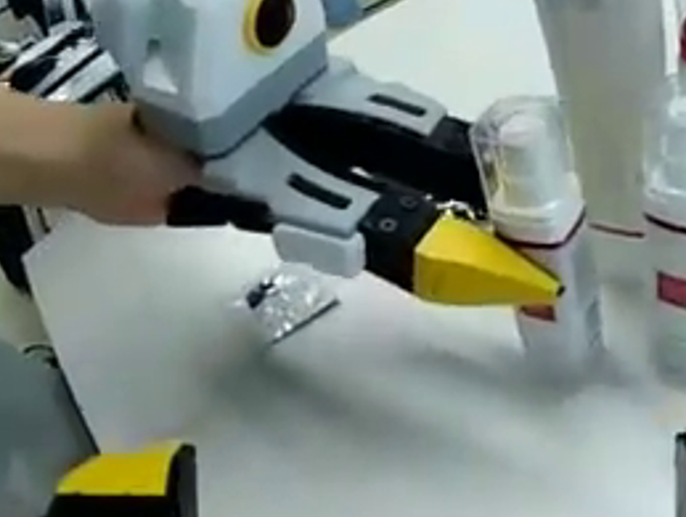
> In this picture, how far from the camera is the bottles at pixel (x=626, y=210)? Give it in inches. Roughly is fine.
~8 inches
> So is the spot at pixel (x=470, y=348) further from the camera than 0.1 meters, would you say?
yep
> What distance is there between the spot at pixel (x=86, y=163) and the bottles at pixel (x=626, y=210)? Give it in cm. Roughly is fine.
~24 centimeters
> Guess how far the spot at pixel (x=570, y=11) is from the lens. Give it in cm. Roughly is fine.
~18 centimeters
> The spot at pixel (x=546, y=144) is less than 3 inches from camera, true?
nope
